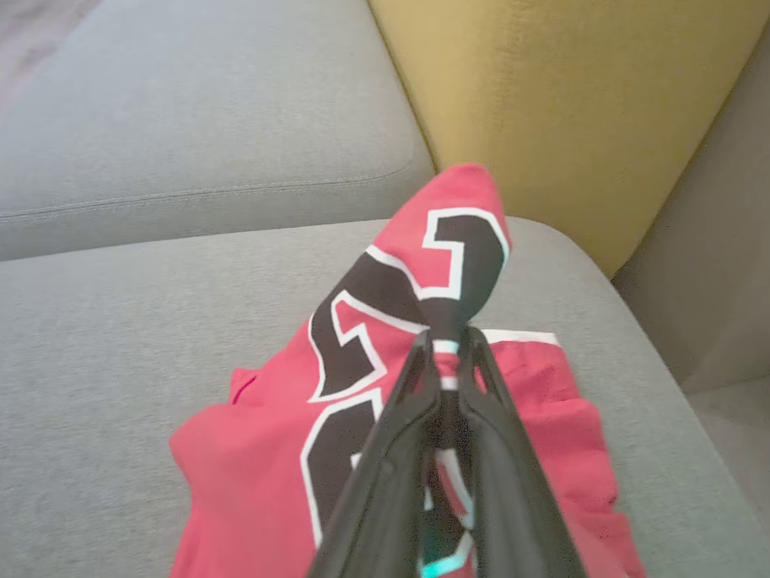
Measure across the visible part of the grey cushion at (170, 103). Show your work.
Actual span ≈ 50.9 cm
Opposite edges: (2, 122), (396, 78)
Span in the image = √((396 - 2)² + (122 - 78)²) = 396 px
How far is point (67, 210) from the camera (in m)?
0.422
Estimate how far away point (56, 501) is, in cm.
20.5
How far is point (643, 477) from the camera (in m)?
0.259
